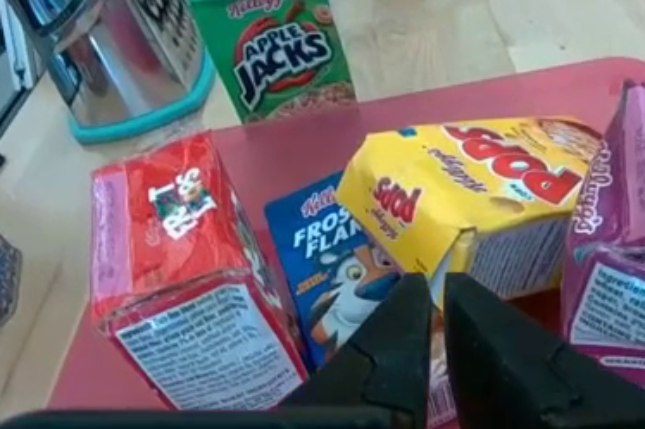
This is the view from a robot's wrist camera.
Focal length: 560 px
Q: Am I, at my fingertips, closer than 2.2 inches to the yellow cereal box near 456,190?
A: Yes
B: No
A: B
Q: What left-right and up-down translation of the end effector aligns it with the red cereal box near 192,314, leaving depth alone?
A: right by 2.3 inches, then down by 0.9 inches
B: left by 2.3 inches, then down by 0.9 inches
C: right by 2.3 inches, then up by 0.9 inches
D: left by 2.3 inches, then up by 0.9 inches
A: B
Q: please estimate depth for the red cereal box near 192,314
A: 1.3 inches
B: 2.1 inches
C: 5.8 inches
D: 3.5 inches
A: C
